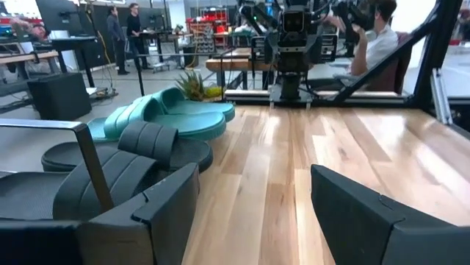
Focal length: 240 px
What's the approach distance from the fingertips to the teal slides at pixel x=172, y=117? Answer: About 14.1 inches
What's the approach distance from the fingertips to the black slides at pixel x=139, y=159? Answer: About 6.1 inches
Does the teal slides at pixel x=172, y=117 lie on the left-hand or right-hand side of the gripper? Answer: Left
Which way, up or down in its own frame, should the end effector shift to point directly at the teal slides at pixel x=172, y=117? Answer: Down
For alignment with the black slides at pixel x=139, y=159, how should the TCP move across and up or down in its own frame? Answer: 4.9 inches left, then 2.6 inches down
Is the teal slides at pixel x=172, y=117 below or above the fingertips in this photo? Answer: Above
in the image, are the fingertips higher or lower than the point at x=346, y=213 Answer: Higher
